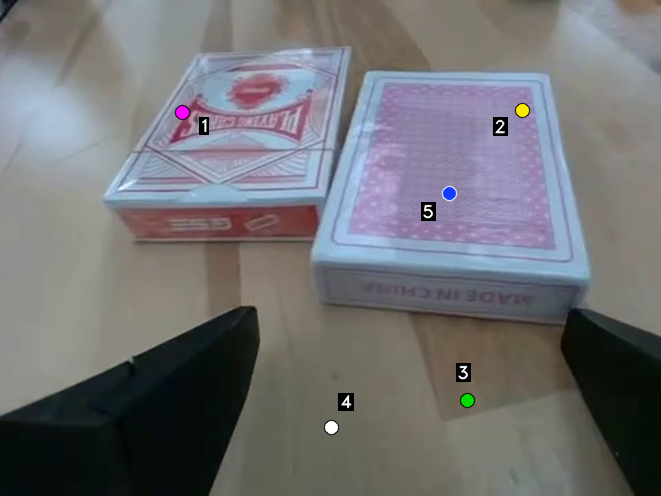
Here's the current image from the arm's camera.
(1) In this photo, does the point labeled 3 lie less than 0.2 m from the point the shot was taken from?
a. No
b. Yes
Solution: b
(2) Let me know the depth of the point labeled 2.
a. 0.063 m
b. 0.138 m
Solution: b
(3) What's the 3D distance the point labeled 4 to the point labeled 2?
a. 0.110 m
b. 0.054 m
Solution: a
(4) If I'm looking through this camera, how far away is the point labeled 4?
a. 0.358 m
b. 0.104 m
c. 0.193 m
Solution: b
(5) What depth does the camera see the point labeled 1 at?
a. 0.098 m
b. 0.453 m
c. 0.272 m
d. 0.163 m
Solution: d
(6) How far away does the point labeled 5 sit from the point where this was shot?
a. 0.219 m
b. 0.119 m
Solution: b
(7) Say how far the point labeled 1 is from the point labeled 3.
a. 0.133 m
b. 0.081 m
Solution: a
